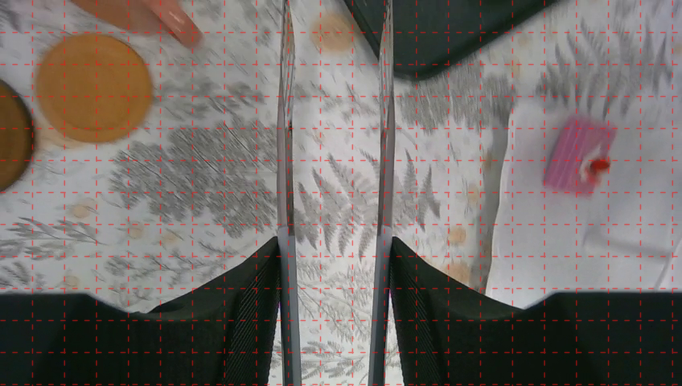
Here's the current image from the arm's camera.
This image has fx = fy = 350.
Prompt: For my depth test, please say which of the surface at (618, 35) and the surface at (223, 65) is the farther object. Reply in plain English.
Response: The surface at (618, 35) sits farther back.

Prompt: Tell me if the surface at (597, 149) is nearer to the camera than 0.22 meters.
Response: nope

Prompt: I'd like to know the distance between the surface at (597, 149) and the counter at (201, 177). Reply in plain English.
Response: Around 0.348 meters, point to point.

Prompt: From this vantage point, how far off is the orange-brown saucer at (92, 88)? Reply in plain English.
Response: About 0.285 meters from the camera.

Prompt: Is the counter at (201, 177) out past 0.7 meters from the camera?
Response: nope

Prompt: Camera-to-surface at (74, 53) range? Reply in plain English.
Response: Looks like 0.282 meters.

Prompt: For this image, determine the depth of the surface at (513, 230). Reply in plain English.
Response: Estimated at 0.336 meters.

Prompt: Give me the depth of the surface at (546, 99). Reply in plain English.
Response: It's 0.341 meters away.

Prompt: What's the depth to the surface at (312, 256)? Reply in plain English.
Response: Looks like 0.317 meters.

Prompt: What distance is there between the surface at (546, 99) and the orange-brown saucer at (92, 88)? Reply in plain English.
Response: It's about 0.415 meters.

